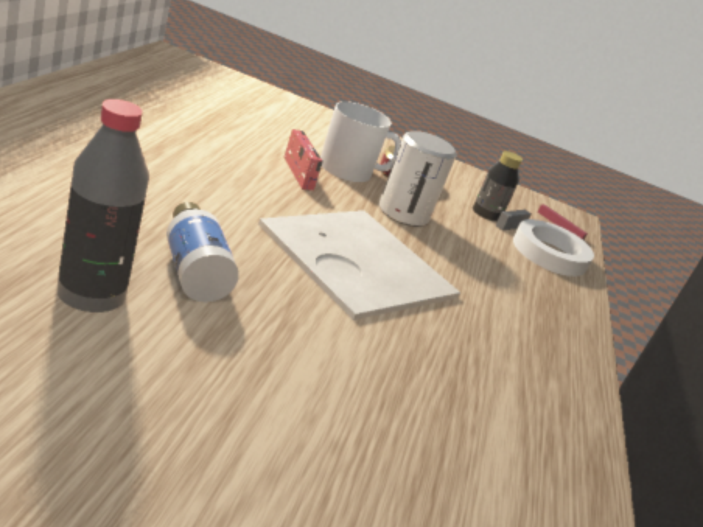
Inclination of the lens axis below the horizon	28°
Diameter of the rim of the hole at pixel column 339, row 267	0.05 metres
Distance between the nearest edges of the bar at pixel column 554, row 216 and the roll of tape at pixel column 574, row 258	0.05 metres
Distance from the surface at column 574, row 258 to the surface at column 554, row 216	0.17 metres
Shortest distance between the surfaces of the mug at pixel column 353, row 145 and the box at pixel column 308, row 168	0.04 metres
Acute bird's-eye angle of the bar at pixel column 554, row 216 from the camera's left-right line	51°
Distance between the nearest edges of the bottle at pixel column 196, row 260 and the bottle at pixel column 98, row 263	0.04 metres
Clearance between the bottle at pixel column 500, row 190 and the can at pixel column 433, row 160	0.11 metres
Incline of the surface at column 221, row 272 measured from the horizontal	90°
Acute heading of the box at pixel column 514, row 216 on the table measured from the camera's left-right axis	39°
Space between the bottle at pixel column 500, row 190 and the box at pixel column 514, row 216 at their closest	0.01 metres
